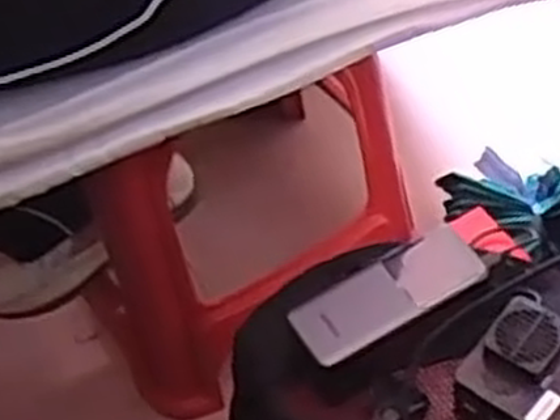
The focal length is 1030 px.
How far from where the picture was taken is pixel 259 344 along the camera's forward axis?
27.92 inches

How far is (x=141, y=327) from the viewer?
3.353ft

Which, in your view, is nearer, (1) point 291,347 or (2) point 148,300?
(1) point 291,347

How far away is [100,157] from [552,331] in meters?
0.328

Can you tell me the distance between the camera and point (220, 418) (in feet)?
3.525

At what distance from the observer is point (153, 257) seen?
95.6 cm

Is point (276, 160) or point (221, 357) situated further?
point (276, 160)

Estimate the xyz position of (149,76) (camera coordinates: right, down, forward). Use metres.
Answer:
(-0.089, -0.091, 0.715)

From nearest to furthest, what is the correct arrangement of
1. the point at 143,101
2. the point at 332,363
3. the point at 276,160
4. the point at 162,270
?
the point at 332,363 < the point at 143,101 < the point at 162,270 < the point at 276,160

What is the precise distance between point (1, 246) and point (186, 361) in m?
0.208

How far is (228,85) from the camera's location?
0.722 m

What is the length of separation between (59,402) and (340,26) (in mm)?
559

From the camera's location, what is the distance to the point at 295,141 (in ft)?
4.348

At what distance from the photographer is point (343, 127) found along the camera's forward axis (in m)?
1.333

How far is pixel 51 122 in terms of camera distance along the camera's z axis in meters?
0.707

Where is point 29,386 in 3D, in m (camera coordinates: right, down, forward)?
(-0.259, 0.184, 1.092)

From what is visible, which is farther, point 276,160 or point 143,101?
point 276,160

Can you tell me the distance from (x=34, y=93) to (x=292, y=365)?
0.833 ft

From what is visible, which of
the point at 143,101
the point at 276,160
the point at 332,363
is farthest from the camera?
the point at 276,160

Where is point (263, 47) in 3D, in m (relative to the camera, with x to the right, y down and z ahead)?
(-0.011, -0.113, 0.720)

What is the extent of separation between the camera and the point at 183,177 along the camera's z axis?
1038mm

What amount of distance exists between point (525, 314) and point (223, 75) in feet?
0.869

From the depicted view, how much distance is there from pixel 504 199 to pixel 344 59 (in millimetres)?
390
